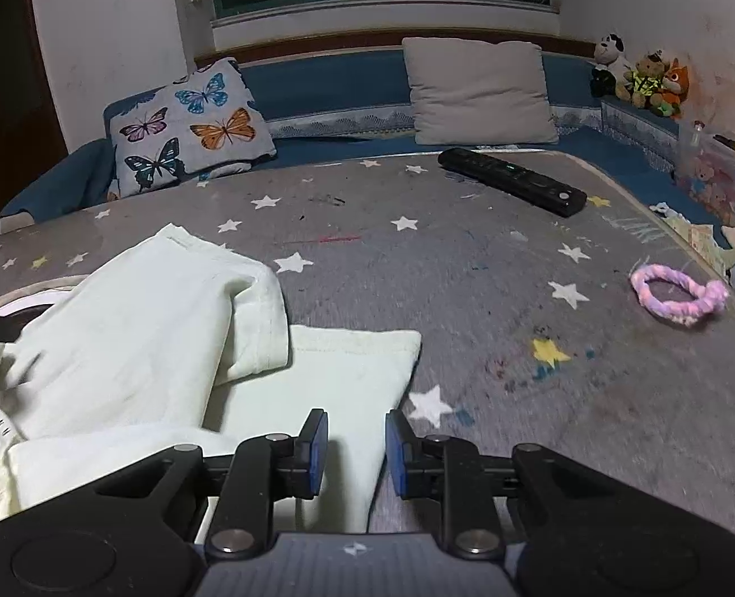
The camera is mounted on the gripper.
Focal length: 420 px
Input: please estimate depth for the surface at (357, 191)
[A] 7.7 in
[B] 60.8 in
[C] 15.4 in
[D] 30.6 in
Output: C
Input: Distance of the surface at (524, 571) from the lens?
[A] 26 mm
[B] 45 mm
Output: B
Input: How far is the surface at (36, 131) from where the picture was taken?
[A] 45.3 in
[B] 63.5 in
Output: B
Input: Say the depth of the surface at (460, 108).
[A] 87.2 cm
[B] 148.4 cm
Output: B
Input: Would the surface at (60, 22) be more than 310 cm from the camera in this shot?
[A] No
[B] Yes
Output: A
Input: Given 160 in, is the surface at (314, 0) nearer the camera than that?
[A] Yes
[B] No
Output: A
